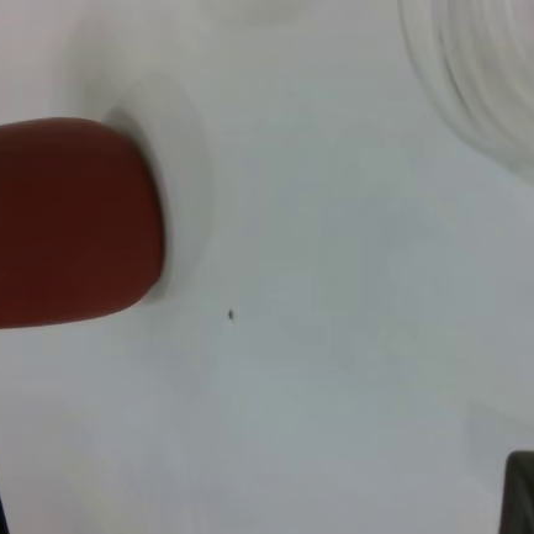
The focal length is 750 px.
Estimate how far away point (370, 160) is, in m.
0.22
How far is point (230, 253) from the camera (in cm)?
29.8
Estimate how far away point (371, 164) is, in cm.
21.7
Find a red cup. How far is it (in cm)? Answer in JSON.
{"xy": [42, 212], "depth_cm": 30.8}
